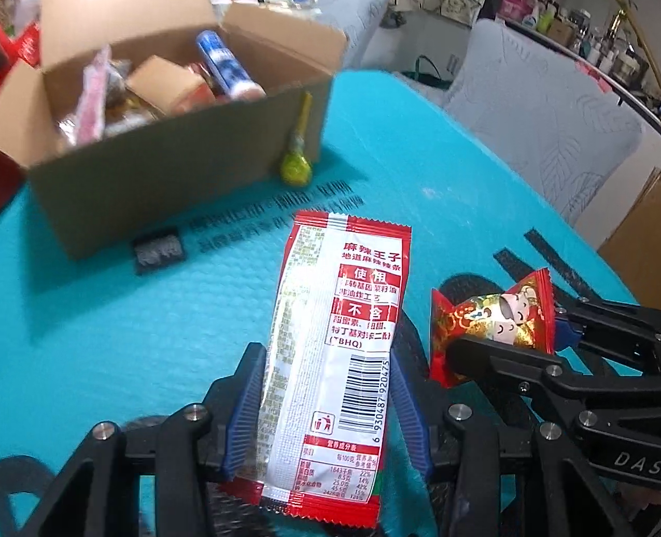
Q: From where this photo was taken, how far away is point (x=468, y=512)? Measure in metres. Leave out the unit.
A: 0.045
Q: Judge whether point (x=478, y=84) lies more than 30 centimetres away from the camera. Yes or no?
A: Yes
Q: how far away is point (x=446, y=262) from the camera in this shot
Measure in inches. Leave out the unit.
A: 9.3
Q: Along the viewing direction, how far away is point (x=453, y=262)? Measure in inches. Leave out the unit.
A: 9.4
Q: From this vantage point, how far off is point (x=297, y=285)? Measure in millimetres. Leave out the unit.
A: 132
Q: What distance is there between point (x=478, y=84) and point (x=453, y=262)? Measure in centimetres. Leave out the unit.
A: 56.3
